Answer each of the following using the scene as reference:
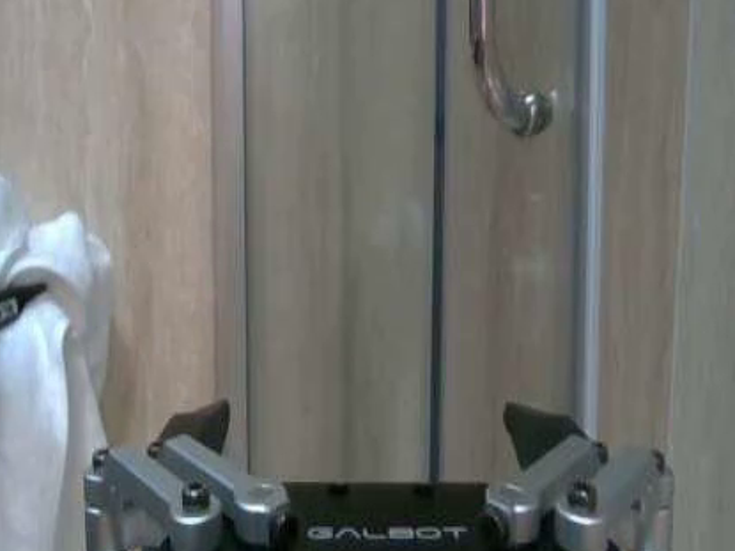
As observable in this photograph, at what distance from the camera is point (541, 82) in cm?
29.8

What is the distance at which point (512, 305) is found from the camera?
1.036 ft

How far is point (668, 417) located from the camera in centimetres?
117.2

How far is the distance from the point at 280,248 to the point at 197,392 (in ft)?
0.557

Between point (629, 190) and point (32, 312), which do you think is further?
point (629, 190)

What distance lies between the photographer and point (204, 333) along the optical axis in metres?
0.684

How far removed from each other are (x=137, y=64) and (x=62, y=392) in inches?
11.50

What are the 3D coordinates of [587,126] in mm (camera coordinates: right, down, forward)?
(109, -56, 290)

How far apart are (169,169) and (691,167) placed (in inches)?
36.96

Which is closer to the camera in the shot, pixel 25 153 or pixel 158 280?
pixel 25 153

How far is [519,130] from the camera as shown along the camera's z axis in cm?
30.3

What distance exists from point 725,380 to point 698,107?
1.216 ft

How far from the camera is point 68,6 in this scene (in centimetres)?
57.3

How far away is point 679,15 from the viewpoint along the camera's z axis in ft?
3.440

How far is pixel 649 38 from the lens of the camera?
1.020 metres

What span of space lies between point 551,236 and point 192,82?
478 mm

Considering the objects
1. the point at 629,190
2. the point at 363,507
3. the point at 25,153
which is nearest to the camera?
the point at 363,507

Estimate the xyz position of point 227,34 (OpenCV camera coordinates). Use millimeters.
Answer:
(-160, -206, 634)

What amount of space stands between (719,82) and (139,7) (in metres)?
0.965

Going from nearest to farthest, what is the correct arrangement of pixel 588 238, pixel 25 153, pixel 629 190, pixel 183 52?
pixel 588 238 < pixel 25 153 < pixel 183 52 < pixel 629 190

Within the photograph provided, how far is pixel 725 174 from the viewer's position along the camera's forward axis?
103.5 cm

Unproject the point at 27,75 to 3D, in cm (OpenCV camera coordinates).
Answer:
(-35.0, -15.4, 56.3)

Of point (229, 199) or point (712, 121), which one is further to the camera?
point (712, 121)
